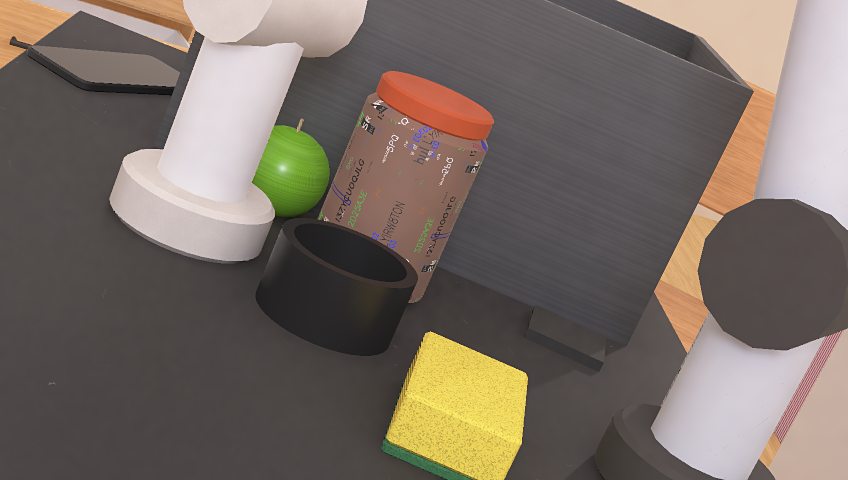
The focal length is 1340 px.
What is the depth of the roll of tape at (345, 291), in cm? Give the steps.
Actual size: about 8.9 cm
Opposite edges: (269, 259), (401, 316)
Size in the image = sqrt((401 - 269)^2 + (316 - 259)^2) = 144 px
Depth = focal length * actual size / size in the image = 1340 * 8.9 / 144 = 82.8 cm
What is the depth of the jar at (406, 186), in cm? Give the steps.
Actual size: about 8.7 cm
Opposite edges: (342, 158), (460, 210)
Size in the image = sqrt((460 - 342)^2 + (210 - 158)^2) = 129 px
Depth = focal length * actual size / size in the image = 1340 * 8.7 / 129 = 90.4 cm
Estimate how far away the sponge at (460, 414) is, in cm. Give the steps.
Actual size: about 6.9 cm
Opposite edges: (401, 389), (521, 441)
Size in the image = sqrt((521 - 401)^2 + (441 - 389)^2) = 131 px
Depth = focal length * actual size / size in the image = 1340 * 6.9 / 131 = 70.6 cm
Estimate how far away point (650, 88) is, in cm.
99.6
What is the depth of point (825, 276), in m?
0.716
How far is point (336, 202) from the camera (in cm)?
90.9
